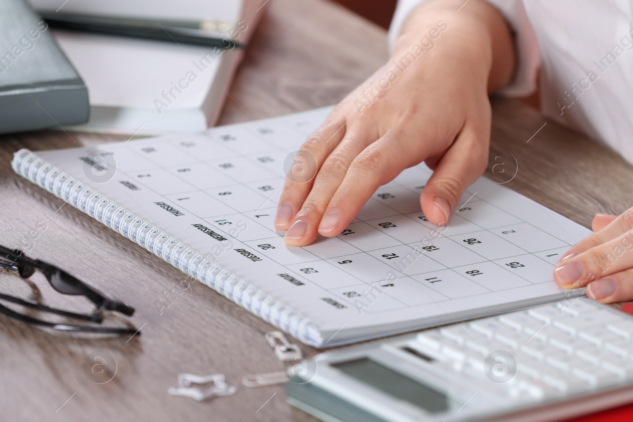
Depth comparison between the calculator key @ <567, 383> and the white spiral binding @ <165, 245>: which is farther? white spiral binding
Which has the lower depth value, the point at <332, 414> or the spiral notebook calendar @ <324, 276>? point at <332, 414>
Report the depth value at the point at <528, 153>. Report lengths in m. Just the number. 0.735
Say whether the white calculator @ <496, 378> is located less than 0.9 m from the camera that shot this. yes
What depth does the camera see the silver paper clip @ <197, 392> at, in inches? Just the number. 18.4
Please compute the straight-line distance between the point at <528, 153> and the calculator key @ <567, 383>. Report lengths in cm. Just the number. 30.5
